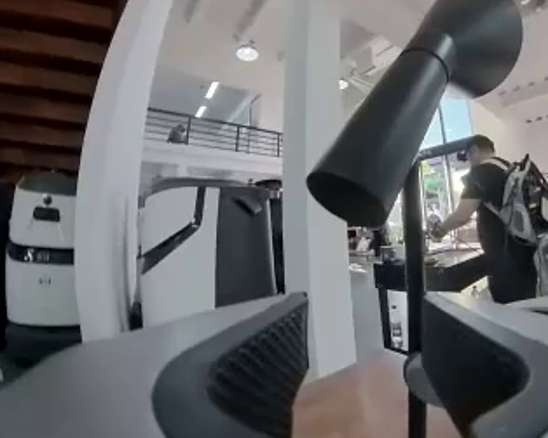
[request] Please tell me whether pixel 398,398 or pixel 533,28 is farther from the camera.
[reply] Pixel 533,28 is further away.
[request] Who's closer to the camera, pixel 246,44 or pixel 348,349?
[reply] Pixel 348,349, by the look of it.
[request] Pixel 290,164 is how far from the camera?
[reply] Looks like 122 cm.
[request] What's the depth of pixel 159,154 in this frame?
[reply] It's about 614 cm away.
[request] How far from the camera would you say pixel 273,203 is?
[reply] 161 cm or so.
